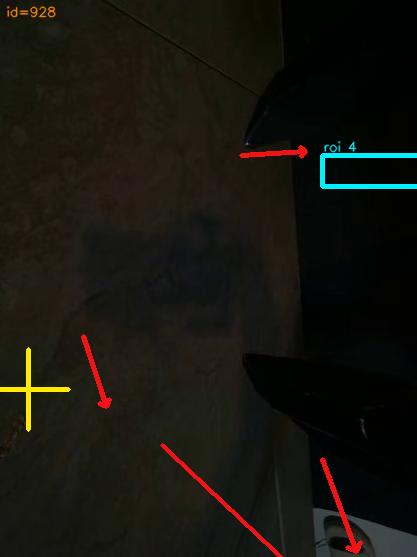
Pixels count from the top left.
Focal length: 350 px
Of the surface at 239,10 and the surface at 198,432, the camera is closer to the surface at 198,432.
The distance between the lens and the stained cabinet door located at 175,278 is 10.5 inches.
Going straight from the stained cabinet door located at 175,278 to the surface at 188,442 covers 5.3 inches.
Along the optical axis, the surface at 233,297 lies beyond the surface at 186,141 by 3.4 inches.
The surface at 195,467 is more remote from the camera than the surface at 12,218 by 5.7 inches.
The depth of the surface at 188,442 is 11.2 inches.
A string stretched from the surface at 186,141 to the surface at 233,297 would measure 6.5 inches.
